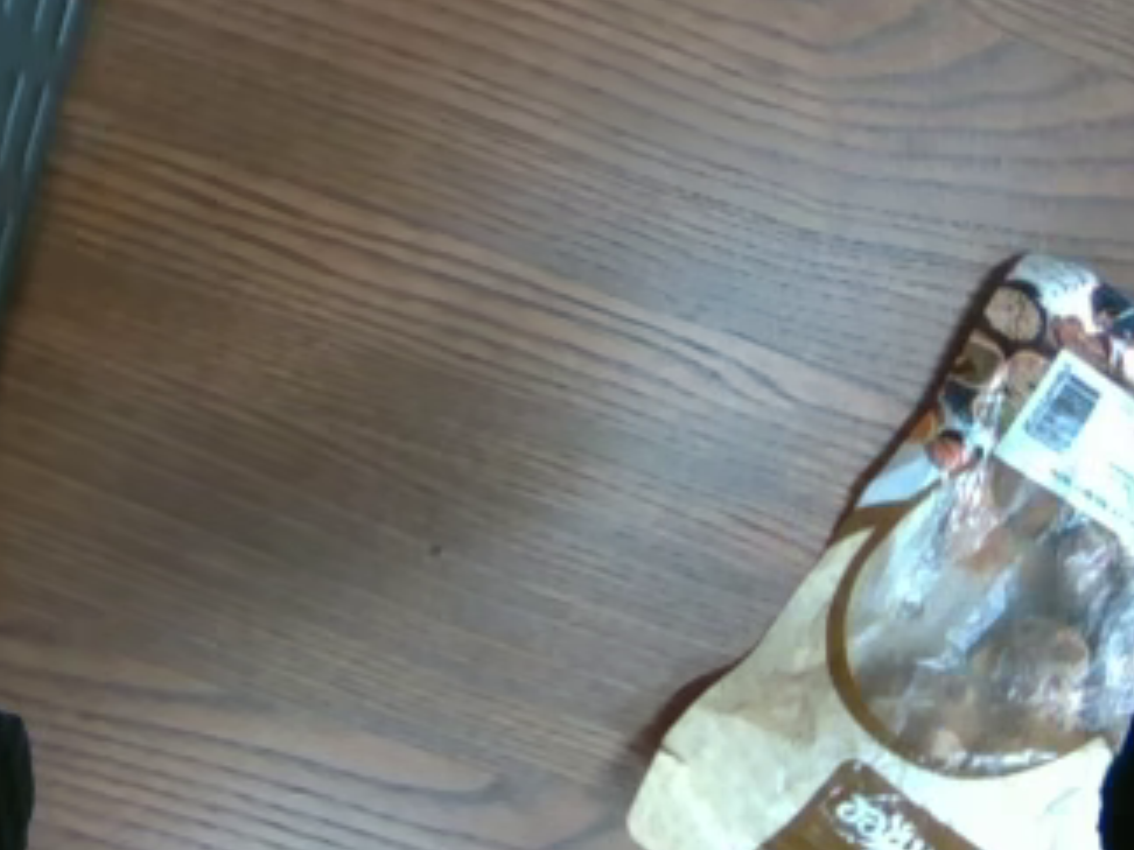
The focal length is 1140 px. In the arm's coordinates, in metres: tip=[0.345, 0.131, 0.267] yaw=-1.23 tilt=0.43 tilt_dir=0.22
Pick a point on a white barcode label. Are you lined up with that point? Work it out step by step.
White barcode label: at (1093, 445)
Spot straight below the gripper: (506, 435)
Gap right in the image ~ 0.179 m
Gap up in the image ~ 0.001 m
Image right, in the arm's axes = (cos(yaw), sin(yaw)) = (cos(-1.23), sin(-1.23)) = (0.334, -0.942)
Image up, in the arm's axes = (-sin(yaw), cos(yaw)) = (0.942, 0.334)
Move = gap right * image right + gap up * image up = 0.179 * (0.334, -0.942) + 0.001 * (0.942, 0.334) = (0.061, -0.168) m
New position = tip + move = (0.345, 0.131) + (0.061, -0.168) = (0.406, -0.037) m
Distance to move = sqrt(0.061**2 + (-0.168)**2) = 0.179 m
Lined up (within 0.02 m)? 0.179 >= 0.02, so no
